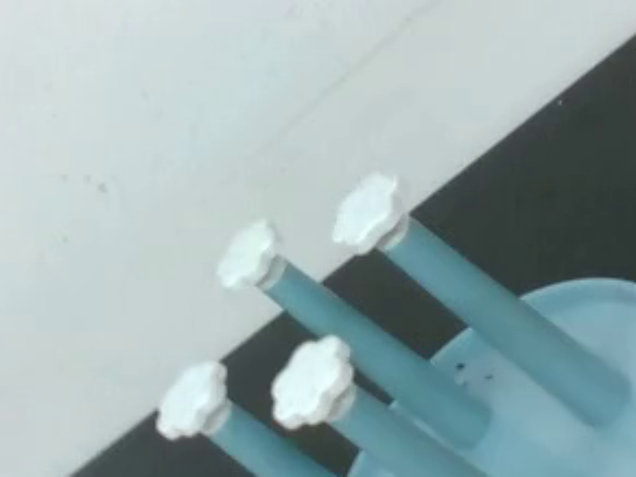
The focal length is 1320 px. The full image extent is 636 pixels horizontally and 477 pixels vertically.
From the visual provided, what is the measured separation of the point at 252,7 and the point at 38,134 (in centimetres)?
11.5

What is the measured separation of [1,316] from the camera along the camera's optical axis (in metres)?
0.662

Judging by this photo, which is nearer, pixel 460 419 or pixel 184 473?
pixel 460 419

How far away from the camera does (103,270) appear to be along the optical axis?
2.125ft

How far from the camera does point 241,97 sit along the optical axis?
593mm

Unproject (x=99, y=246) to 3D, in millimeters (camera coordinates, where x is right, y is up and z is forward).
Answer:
(-106, -3, 638)

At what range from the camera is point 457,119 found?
61.0cm

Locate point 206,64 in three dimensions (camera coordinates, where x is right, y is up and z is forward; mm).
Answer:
(-49, 76, 581)

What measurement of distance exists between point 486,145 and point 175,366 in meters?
0.200

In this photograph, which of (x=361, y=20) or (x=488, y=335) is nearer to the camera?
(x=488, y=335)

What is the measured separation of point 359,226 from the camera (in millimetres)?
408

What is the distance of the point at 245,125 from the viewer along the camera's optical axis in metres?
0.601

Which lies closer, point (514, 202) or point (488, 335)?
point (488, 335)

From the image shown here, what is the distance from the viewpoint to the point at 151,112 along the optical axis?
59.4 centimetres

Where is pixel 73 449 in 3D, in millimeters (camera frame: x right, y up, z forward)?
(-137, -118, 725)

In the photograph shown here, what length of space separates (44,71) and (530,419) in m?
0.259

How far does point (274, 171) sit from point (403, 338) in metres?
0.102

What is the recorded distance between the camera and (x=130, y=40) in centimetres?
57.2

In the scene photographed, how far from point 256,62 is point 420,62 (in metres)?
0.072

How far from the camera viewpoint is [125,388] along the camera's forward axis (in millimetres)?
697
